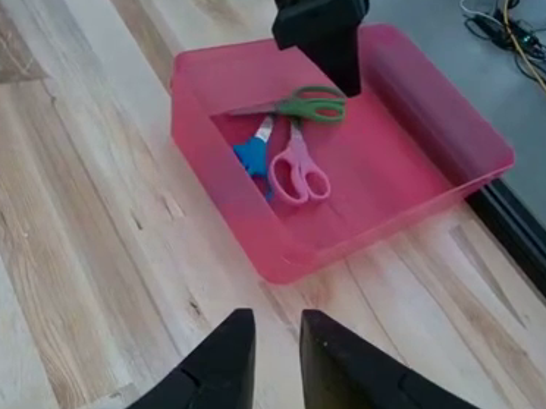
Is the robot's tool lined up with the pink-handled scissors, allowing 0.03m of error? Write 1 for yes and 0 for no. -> 0
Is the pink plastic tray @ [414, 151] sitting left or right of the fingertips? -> right
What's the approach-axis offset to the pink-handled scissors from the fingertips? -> 0.308m
